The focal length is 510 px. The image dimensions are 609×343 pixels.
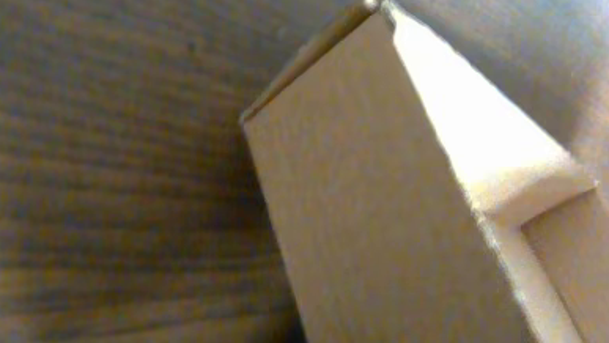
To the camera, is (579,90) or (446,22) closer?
(446,22)

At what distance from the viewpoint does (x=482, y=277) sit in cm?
7.6

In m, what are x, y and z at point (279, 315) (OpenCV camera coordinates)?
(-0.008, 0.043, 0.152)

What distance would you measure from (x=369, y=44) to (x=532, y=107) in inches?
7.31

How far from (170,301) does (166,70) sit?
55mm

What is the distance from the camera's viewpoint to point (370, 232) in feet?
0.295

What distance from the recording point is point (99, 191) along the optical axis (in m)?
0.102

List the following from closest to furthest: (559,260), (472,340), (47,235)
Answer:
(472,340), (47,235), (559,260)

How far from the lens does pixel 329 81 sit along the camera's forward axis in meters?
0.102

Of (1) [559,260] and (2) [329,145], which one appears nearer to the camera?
(2) [329,145]

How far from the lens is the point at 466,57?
19.9cm

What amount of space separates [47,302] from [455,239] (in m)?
0.079

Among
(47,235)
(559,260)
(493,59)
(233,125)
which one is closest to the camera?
(47,235)

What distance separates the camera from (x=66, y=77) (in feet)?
0.306

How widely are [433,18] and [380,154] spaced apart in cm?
10.1

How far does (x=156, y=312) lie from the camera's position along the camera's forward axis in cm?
11.8

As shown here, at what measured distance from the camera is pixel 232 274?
5.28 inches

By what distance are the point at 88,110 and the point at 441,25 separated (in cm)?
12.8

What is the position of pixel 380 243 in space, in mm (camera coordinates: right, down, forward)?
(13, 12, 88)

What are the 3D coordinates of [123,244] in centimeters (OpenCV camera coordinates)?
(-4.0, 1.6, 10.8)

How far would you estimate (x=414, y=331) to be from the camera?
0.081 m

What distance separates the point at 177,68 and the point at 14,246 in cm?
4.9

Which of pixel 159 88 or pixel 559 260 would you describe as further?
pixel 559 260
